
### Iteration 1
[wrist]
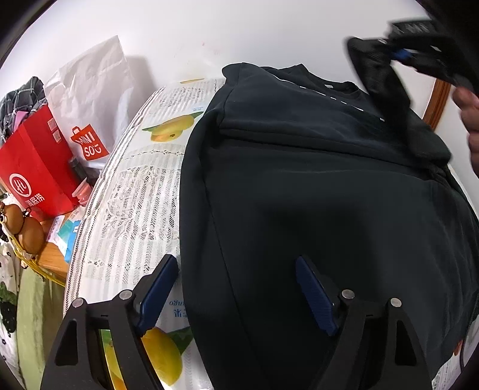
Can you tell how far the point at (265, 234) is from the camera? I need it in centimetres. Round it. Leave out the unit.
12
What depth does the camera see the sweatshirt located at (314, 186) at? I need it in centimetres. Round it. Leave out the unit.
15
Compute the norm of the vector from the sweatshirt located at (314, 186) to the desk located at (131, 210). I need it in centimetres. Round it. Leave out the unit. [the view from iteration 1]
15

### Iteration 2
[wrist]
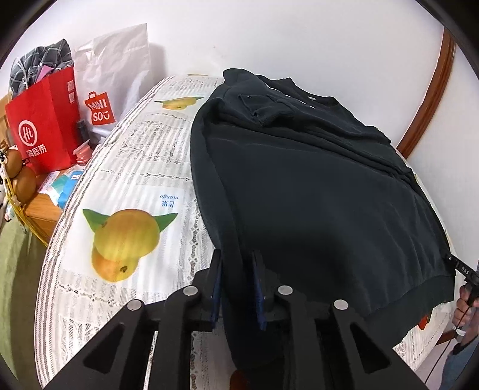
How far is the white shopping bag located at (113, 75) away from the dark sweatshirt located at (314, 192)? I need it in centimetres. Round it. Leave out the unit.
47

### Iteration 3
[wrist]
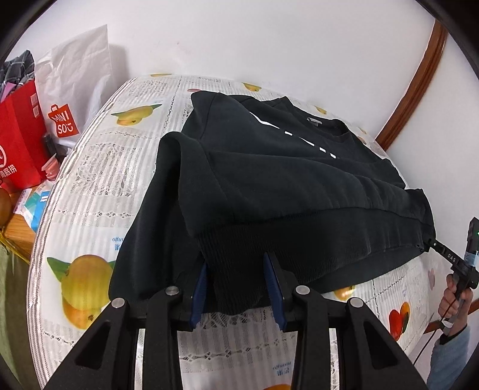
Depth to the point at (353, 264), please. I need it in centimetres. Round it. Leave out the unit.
16

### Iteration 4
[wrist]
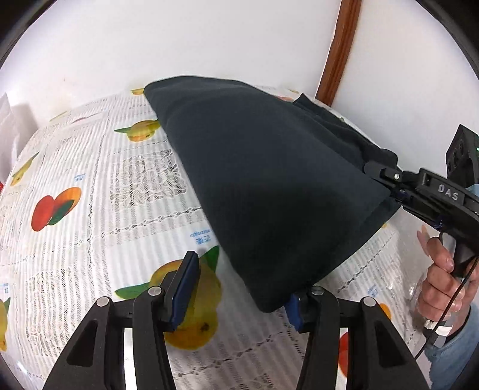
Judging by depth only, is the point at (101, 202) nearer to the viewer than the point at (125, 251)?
no
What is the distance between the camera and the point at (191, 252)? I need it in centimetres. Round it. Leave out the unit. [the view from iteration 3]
12
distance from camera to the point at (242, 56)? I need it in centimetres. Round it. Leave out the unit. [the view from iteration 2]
38
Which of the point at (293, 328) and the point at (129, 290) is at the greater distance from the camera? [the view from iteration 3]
point at (129, 290)
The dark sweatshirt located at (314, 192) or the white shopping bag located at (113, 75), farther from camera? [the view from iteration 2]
white shopping bag
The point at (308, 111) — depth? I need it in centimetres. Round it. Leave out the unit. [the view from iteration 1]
22
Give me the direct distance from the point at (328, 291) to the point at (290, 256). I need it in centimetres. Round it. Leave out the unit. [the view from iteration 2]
4
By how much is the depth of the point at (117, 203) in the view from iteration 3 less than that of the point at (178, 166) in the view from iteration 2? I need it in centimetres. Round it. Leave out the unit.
3
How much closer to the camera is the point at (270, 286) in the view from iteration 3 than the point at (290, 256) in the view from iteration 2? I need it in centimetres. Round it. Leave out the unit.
4
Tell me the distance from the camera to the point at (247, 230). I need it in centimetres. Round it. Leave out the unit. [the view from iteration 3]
12
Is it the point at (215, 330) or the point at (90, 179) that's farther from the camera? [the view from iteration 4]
point at (90, 179)
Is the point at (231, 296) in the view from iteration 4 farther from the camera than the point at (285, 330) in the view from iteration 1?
yes
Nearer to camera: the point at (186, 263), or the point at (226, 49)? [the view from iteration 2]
point at (186, 263)
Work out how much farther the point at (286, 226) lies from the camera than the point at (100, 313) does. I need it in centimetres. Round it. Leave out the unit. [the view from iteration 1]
7
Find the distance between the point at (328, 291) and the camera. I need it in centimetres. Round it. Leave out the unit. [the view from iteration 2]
12
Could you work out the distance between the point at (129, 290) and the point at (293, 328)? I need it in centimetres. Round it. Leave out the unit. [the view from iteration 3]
10
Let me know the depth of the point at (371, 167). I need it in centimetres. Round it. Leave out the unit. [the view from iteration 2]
26
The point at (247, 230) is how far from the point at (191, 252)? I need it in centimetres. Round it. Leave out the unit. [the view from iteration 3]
4
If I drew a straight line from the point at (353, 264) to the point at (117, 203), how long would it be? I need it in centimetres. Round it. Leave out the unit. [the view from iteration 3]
24
